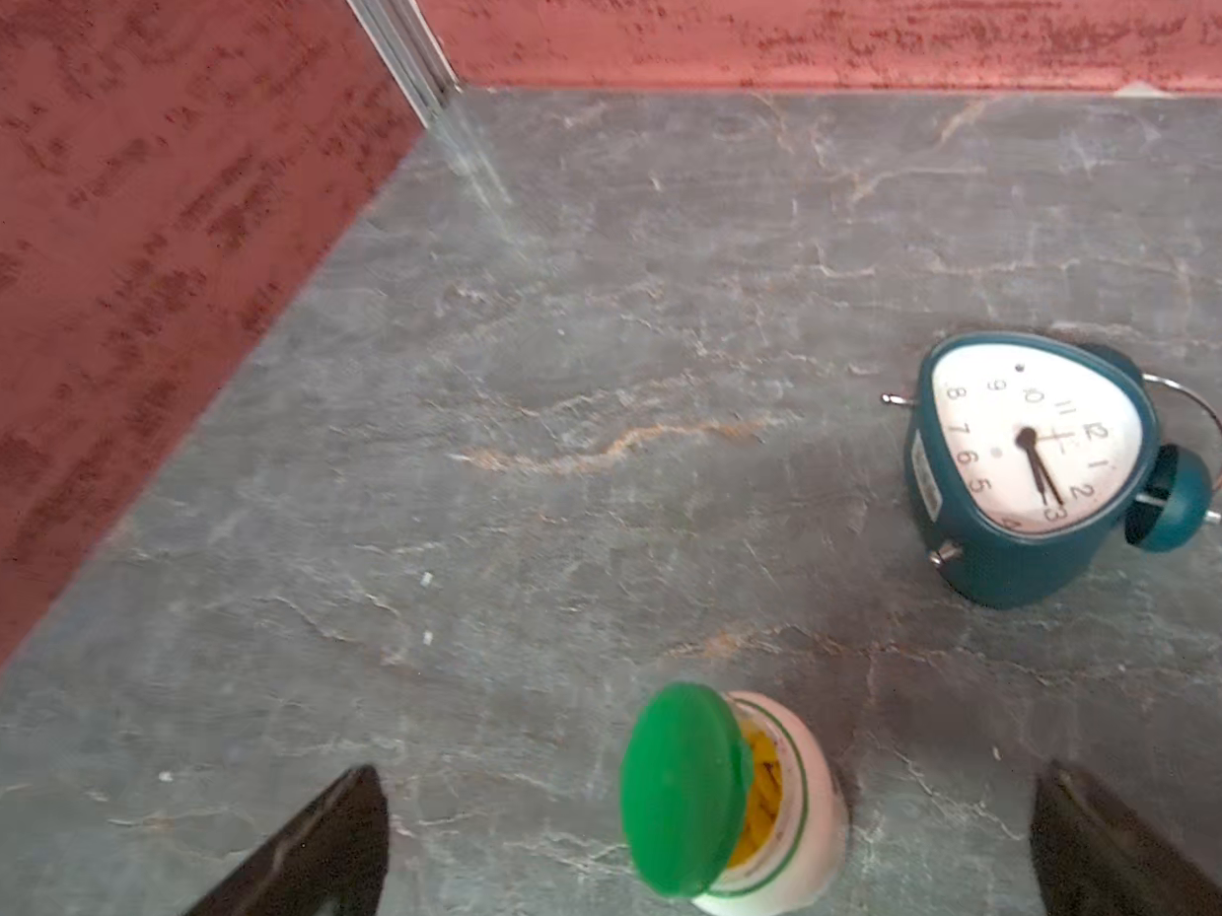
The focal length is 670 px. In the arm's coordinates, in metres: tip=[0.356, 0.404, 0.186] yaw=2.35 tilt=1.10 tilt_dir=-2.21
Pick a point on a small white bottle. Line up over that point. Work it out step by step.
Small white bottle: at (795, 852)
Spot straight below the gripper: (785, 851)
Error right in the image ≈ 0.001 m
Error up in the image ≈ 0.001 m
Image right, in the arm's axes = (cos(yaw), sin(yaw)) = (cos(2.35), sin(2.35)) = (-0.703, 0.711)
Image up, in the arm's axes = (-sin(yaw), cos(yaw)) = (-0.711, -0.703)
Move = error right × image right + error up × image up = 0.001 × (-0.703, 0.711) + 0.001 × (-0.711, -0.703) = (-0.001, 0.000) m
Target = tip + move = (0.356, 0.404) + (-0.001, 0.000) = (0.355, 0.404) m
Length of the move = √((-0.001)² + 0.000²) = 0.001 m
Lined up before the move (within 0.02 m)? 0.001 < 0.02, so yes
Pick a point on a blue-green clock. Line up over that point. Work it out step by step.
Blue-green clock: at (1031, 468)
Spot straight below the gripper: (785, 851)
Error right in the image ≈ 0.086 m
Error up in the image ≈ 0.109 m
Image right, in the arm's axes = (cos(yaw), sin(yaw)) = (cos(2.35), sin(2.35)) = (-0.703, 0.711)
Image up, in the arm's axes = (-sin(yaw), cos(yaw)) = (-0.711, -0.703)
Move = error right × image right + error up × image up = 0.086 × (-0.703, 0.711) + 0.109 × (-0.711, -0.703) = (-0.138, -0.015) m
Target = tip + move = (0.356, 0.404) + (-0.138, -0.015) = (0.218, 0.389) m
Length of the move = √((-0.138)² + (-0.015)²) = 0.139 m
Lined up before the move (within 0.02 m)? 0.139 ≥ 0.02, so no
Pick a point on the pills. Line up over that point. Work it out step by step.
Pills: at (759, 803)
Spot straight below the gripper: (785, 851)
Error right in the image ≈ -0.003 m
Error up in the image ≈ 0.008 m
Image right, in the arm's axes = (cos(yaw), sin(yaw)) = (cos(2.35), sin(2.35)) = (-0.703, 0.711)
Image up, in the arm's axes = (-sin(yaw), cos(yaw)) = (-0.711, -0.703)
Move = error right × image right + error up × image up = -0.003 × (-0.703, 0.711) + 0.008 × (-0.711, -0.703) = (-0.004, -0.008) m
Target = tip + move = (0.356, 0.404) + (-0.004, -0.008) = (0.352, 0.396) m
Length of the move = √((-0.004)² + (-0.008)²) = 0.009 m
Lined up before the move (within 0.02 m)? 0.009 < 0.02, so yes
